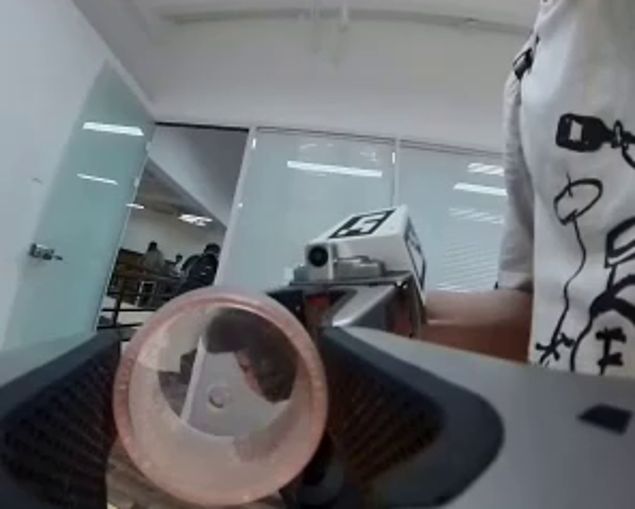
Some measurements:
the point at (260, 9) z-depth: 85.6 inches
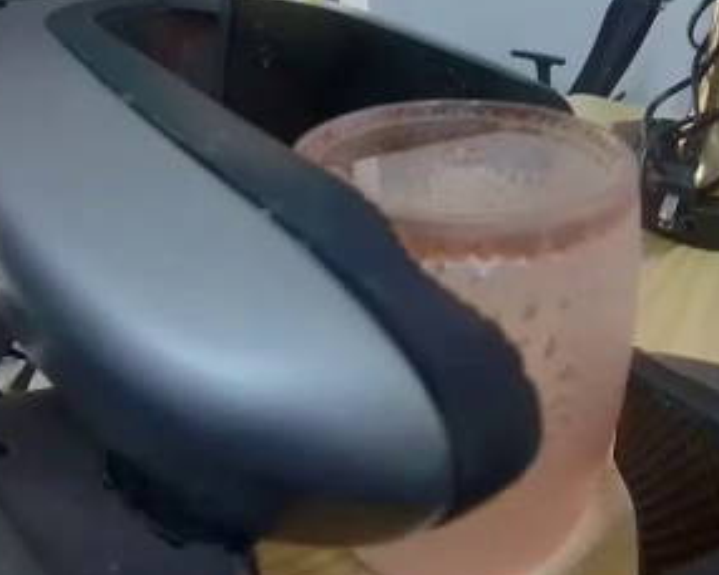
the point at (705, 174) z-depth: 6.0 inches
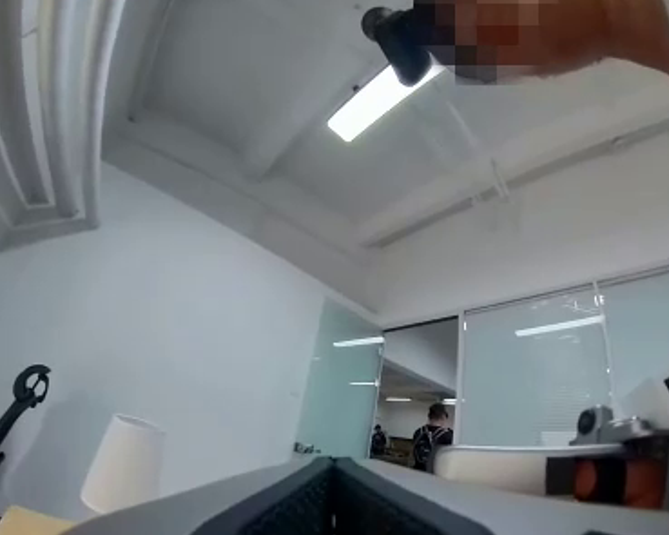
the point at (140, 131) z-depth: 76.4 inches
